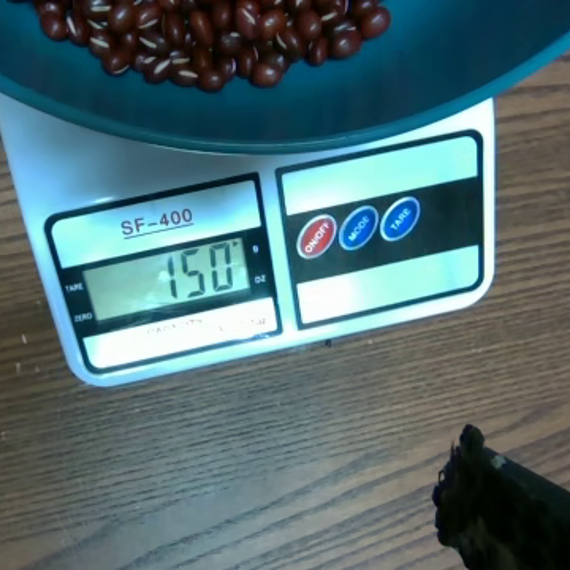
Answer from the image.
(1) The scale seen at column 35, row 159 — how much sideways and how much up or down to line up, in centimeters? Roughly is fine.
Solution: 5 cm left; 4 cm up
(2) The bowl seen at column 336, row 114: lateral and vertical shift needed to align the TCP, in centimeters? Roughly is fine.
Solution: 2 cm right; 6 cm up
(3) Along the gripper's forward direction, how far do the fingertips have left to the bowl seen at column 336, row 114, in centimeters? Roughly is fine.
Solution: ~3 cm
